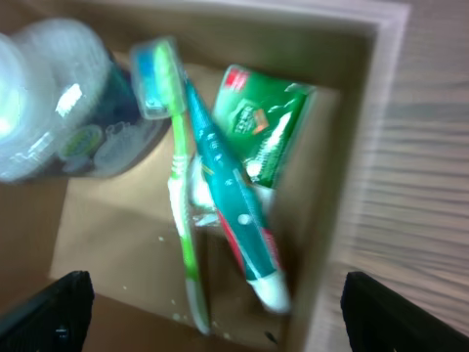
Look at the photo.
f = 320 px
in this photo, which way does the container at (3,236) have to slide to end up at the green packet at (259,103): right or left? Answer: Right
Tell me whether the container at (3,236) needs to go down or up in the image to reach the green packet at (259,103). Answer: Up
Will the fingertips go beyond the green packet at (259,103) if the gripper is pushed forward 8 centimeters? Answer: No
